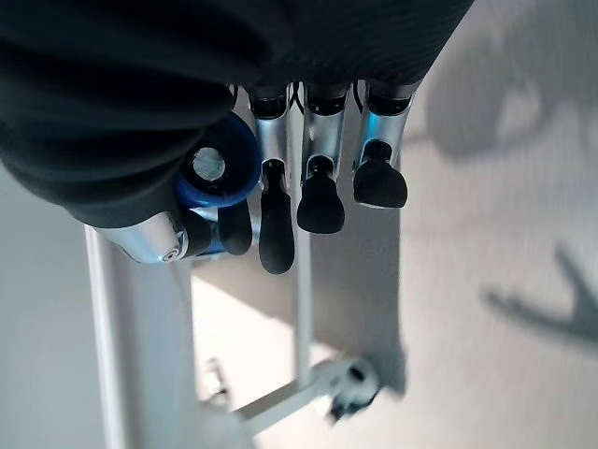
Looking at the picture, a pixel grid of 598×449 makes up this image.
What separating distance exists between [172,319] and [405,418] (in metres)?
0.690

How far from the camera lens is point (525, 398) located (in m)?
0.486

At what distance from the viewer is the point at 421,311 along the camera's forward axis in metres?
0.605

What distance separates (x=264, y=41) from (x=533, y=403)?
26.00 inches

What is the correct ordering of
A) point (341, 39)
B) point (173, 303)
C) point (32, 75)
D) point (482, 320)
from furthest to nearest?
point (482, 320) > point (173, 303) > point (341, 39) > point (32, 75)

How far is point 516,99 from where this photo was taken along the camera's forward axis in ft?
1.405

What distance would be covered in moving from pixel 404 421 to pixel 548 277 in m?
0.442

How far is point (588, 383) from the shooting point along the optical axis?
1.378ft

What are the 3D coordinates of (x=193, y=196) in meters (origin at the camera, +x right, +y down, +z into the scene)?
(-0.028, -0.013, 0.089)

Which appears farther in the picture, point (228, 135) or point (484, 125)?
point (484, 125)

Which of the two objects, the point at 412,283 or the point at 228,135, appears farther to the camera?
the point at 412,283

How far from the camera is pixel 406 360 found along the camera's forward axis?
64.9cm

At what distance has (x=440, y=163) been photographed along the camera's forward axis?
0.522m

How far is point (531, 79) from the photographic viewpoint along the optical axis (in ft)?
1.344

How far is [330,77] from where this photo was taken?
78 mm

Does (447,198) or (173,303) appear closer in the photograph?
(173,303)

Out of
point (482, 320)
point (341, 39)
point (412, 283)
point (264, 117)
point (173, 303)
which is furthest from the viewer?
point (412, 283)

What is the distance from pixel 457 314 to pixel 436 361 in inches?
4.53

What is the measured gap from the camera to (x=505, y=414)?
1.672 ft

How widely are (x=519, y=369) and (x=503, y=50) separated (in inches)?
19.55

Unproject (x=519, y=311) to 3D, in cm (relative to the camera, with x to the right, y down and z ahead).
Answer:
(37.9, 11.6, 47.7)

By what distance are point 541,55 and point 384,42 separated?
50.5 centimetres

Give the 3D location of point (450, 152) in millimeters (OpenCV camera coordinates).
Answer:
(283, -148, 506)
